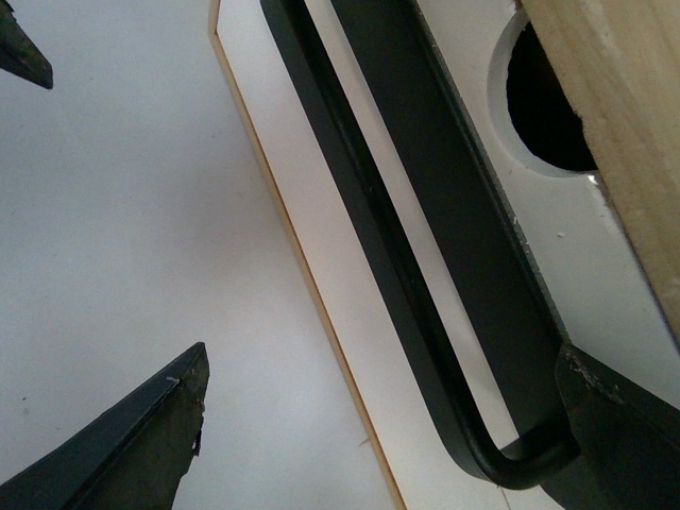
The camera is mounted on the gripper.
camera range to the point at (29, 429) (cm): 20.0
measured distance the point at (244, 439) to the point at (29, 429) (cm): 10.3
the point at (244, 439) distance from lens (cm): 23.3
